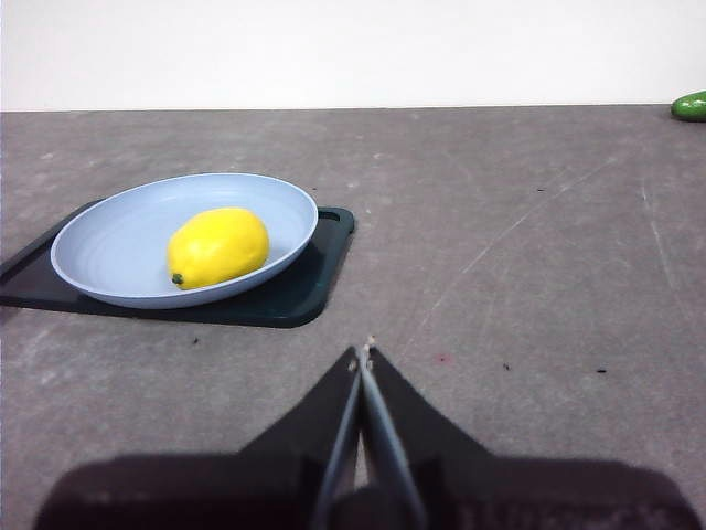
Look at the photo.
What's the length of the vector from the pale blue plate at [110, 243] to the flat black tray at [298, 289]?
about 16.9 cm
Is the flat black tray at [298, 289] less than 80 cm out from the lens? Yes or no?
yes
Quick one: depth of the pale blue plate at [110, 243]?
about 40.5 cm
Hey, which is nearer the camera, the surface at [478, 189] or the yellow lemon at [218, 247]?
the yellow lemon at [218, 247]
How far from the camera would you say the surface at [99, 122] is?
about 75.2 cm
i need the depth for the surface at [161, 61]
about 74.2 cm
